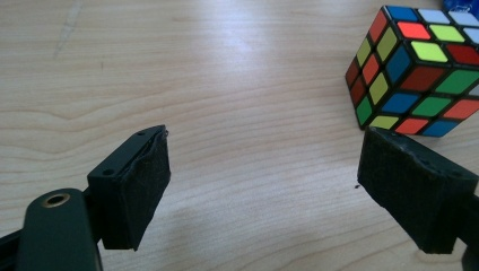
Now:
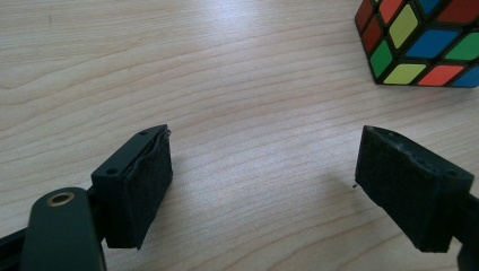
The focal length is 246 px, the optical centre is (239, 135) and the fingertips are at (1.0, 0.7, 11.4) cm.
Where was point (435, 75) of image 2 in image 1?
[407, 125]
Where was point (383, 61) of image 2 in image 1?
[366, 112]
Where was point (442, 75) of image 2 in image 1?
[412, 125]
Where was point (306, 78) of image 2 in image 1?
[305, 122]
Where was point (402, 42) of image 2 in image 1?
[378, 100]
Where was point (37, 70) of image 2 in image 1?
[91, 105]
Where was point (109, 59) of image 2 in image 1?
[147, 99]
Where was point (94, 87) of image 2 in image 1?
[135, 121]
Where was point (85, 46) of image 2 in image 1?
[128, 88]
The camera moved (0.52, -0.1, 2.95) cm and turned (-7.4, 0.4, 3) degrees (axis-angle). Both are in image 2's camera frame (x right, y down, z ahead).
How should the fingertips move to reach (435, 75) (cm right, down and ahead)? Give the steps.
Match in image 1: (407, 125)
Lens distortion: small
With the camera's turn undone = (407, 125) rotated by (7.4, -0.4, -3) degrees = (406, 84)
Disparity in x = 406 - 435 = -29 px
Pixels from centre = 406 - 239 = 167 px
Depth = (focal length * move right - pixels from centre * move ahead) / disparity = (246 * 0.52 - 167 * 2.95) / (-29) = (127.92 - 492.65) / (-29) = -364.73 / (-29) = 12.6 cm
Right of the camera ~ 10.2 cm
Down from the camera ~ -3.1 cm
Offset = (right, down, depth) - fingertips = (10.2, -3.1, 12.6) - (1.0, 0.7, 11.4) = (9.2, -3.8, 1.2) cm
Between the fingers? no
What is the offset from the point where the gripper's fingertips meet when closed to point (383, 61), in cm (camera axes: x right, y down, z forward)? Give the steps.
Match in image 1: (366, 112)
Lens distortion: small
With the camera's turn undone = (366, 112) rotated by (7.4, -0.4, -3) degrees = (364, 73)
Disparity in x = 364 - 383 = -19 px
Pixels from centre = 364 - 239 = 125 px
Depth = (focal length * move right - pixels from centre * move ahead) / disparity = (246 * 0.52 - 125 * 2.95) / (-19) = (127.92 - 368.75) / (-19) = -240.83 / (-19) = 12.7 cm
Right of the camera = (x - centre x) * depth / focal length = (383 - 239) * 12.7 / 246 = 7.4 cm
Down from the camera = (y - centre y) * depth / focal length = (61 - 135) * 12.7 / 246 = -3.8 cm
Offset = (right, down, depth) - fingertips = (7.4, -3.8, 12.7) - (1.0, 0.7, 11.4) = (6.4, -4.5, 1.3) cm
Between the fingers? no
